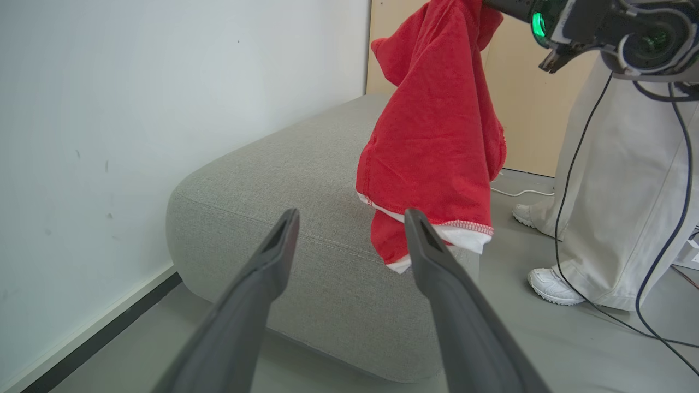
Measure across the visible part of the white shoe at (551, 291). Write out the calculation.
Physical size ≈ 7.9 cm
Opposite edges: (543, 299), (563, 280)
Size in pixels = √((563 - 543)² + (299 - 280)²) = 28 px
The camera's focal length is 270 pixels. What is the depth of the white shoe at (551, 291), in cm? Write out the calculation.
Depth = focal length · physical size / size in pixels = 270 · 7.9 / 28 = 76.2 cm
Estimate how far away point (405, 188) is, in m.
0.26
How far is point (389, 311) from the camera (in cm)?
36.9
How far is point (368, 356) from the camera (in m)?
0.42
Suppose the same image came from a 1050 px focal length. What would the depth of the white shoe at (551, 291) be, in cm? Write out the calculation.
Depth = focal length · physical size / size in pixels = 1050 · 7.9 / 28 = 296.2 cm
